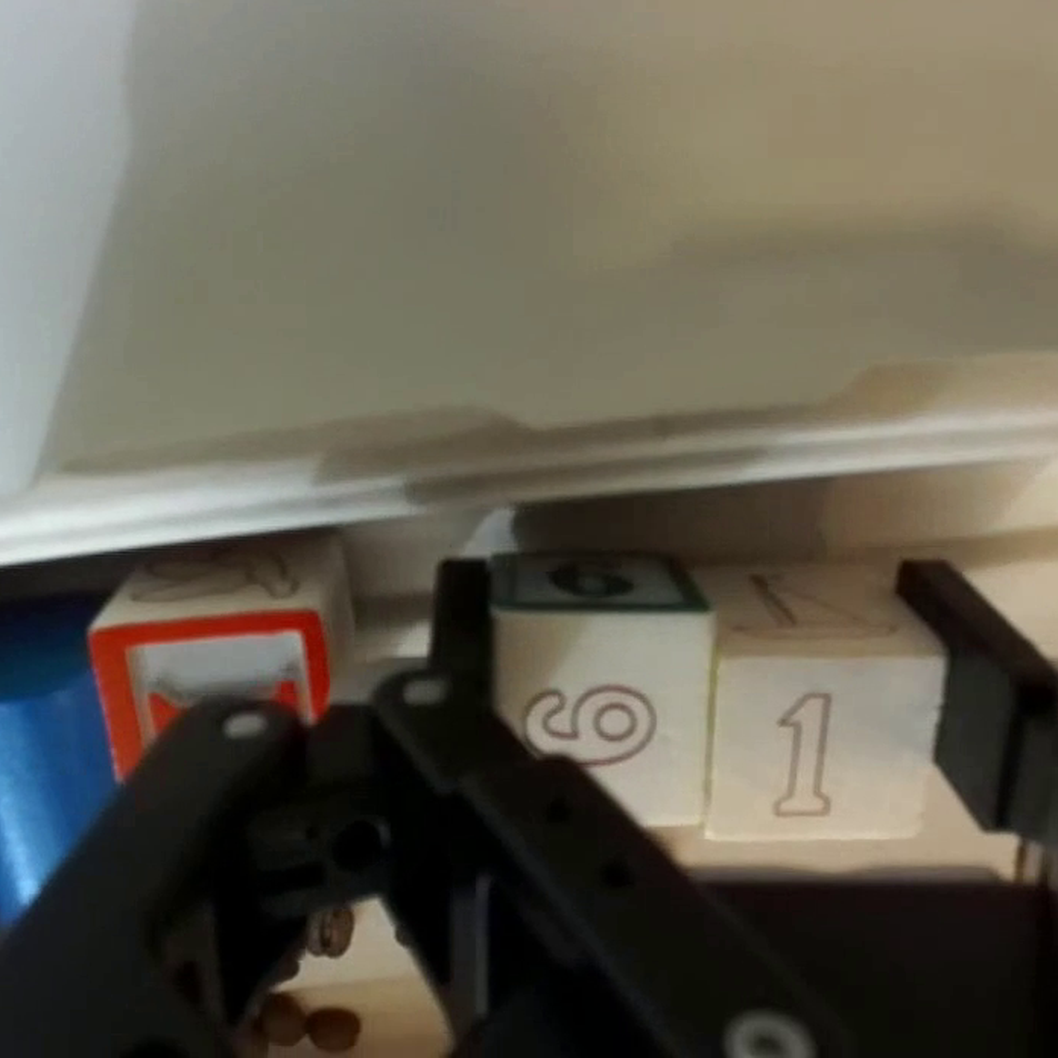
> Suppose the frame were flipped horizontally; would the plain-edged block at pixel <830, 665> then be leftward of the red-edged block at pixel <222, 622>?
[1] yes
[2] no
[1] yes
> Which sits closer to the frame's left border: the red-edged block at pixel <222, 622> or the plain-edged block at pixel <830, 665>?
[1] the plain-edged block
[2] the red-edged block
[2] the red-edged block
